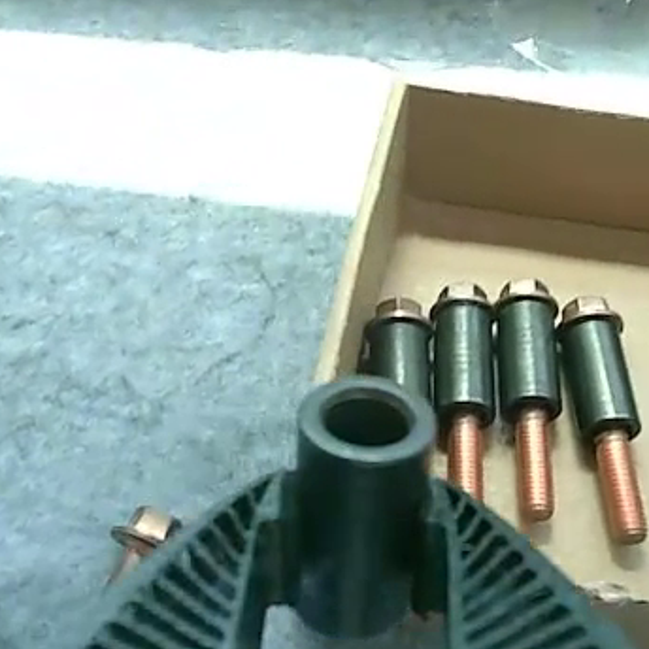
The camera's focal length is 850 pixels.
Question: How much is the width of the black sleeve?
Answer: 1.7 centimetres.

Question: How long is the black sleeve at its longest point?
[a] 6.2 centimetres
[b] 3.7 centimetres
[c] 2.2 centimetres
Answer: [b]

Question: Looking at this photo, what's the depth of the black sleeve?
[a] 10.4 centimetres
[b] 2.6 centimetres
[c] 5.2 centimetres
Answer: [a]

